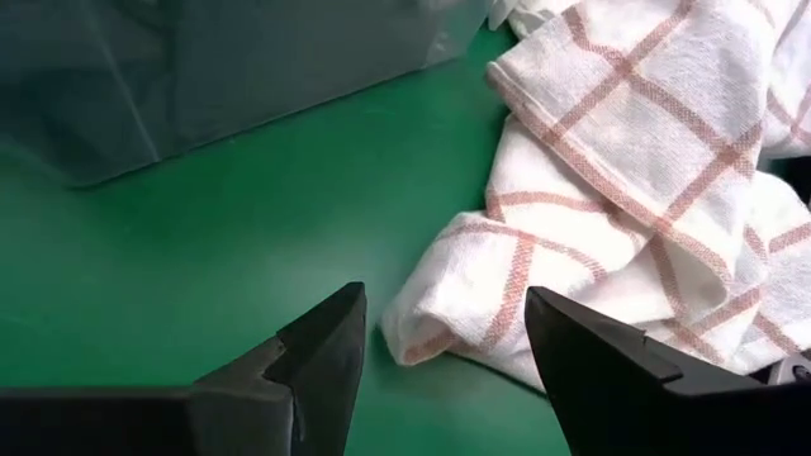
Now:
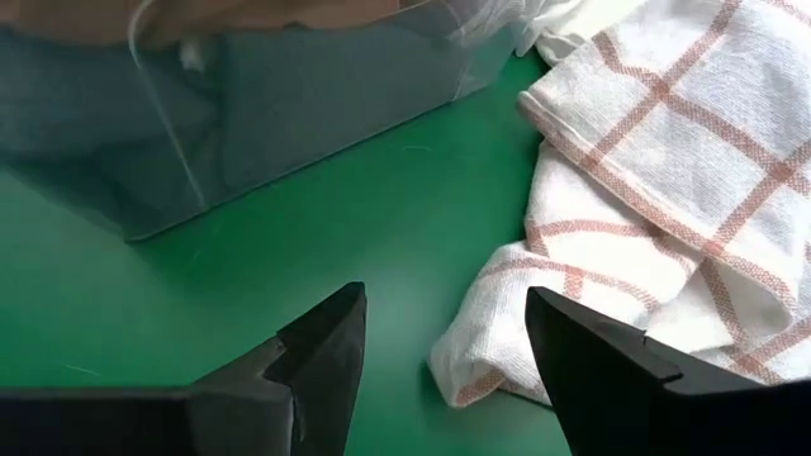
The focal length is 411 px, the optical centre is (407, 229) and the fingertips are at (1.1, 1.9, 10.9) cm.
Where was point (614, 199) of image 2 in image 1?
[573, 174]
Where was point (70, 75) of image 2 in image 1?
out of view
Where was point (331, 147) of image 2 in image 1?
[294, 104]
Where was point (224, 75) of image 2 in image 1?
[176, 10]
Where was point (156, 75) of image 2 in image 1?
[100, 3]
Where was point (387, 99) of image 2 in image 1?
[353, 58]
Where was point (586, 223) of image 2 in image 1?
[544, 195]
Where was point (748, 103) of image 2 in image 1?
[703, 86]
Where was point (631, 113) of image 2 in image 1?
[595, 90]
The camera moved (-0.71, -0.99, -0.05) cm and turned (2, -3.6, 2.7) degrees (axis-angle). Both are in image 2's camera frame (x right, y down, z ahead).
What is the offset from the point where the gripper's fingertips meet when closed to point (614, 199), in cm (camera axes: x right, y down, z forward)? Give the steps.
Match in image 1: (573, 174)
Lens distortion: small
With the camera's turn undone = (573, 174) rotated by (-2, 3.6, -2.7) degrees = (600, 179)
Shift in y = 179 - 199 = -20 px
Pixels from centre = 179 - 229 = -50 px
Depth = (focal length · move down - pixels from centre · move ahead) / shift = (411 · (-0.99) - (-50) · (-0.05)) / (-20) = (-406.89 - 2.5) / (-20) = -409.39 / (-20) = 20.5 cm
Right of the camera = (x - centre x) · depth / focal length = (614 - 407) · 20.5 / 411 = 10.3 cm
Down from the camera = (y - centre y) · depth / focal length = (199 - 229) · 20.5 / 411 = -1.5 cm
Offset = (right, down, depth) - fingertips = (10.3, -1.5, 20.5) - (1.1, 1.9, 10.9) = (9.2, -3.4, 9.6) cm
Is that point where the fingertips would close? no
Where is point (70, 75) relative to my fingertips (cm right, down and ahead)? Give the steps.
Match in image 1: out of view, so can't triangulate
Depth ≈ 9.4 cm
Right of the camera ≈ -7.9 cm
Down from the camera ≈ -3.6 cm
Offset = (right, down, depth) - fingertips = (-7.9, -3.6, 9.4) - (1.1, 1.9, 10.9) = (-9.0, -5.5, -1.5) cm
Is that point where the fingertips would close? no
